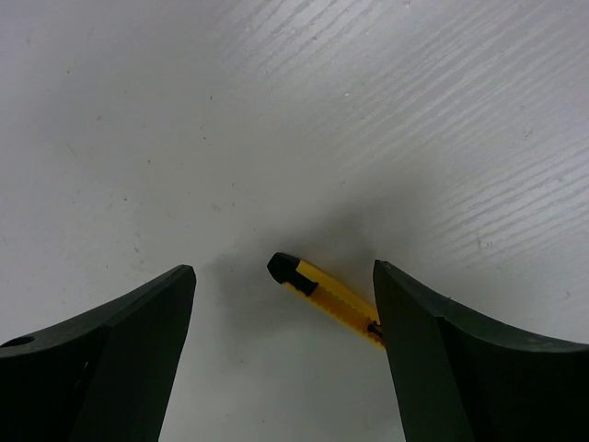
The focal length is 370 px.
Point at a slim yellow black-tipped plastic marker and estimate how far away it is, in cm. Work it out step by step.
Pixel: (330, 300)
Opposite edges: (323, 310), (341, 283)
Apparent span = √((341 − 323)² + (310 − 283)²) = 32 px
Actual span ≈ 1.4 cm
Depth = focal length × actual span ÷ apparent span = 370 × 1.4 ÷ 32 = 16.2 cm
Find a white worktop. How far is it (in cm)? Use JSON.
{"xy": [277, 110], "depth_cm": 14.2}
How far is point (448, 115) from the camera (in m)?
0.131
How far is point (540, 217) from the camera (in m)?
0.135
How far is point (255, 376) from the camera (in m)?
0.188
